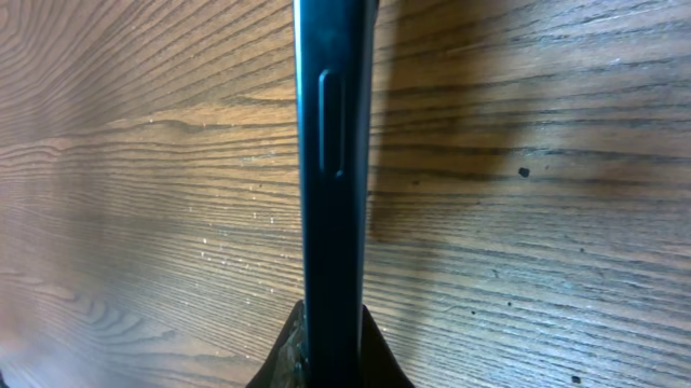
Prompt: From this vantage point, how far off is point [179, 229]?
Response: 24.2 cm

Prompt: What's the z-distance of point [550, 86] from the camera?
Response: 11.2 cm

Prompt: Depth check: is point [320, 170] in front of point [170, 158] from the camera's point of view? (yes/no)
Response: yes

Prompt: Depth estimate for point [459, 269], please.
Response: 14.0 cm

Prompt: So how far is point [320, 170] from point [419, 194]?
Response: 9.9 cm

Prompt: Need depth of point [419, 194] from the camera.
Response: 14.3 cm

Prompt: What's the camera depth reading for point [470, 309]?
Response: 14.1 cm

